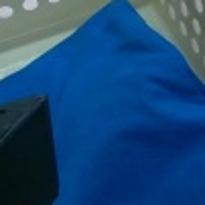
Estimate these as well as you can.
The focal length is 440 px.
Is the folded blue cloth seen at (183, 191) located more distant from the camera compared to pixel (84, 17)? No.
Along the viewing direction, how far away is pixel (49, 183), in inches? 3.8
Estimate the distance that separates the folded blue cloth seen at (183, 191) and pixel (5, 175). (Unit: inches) 4.8
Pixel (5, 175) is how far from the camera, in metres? 0.081
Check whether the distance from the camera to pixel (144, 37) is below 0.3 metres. Yes.
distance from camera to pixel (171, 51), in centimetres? 19.5
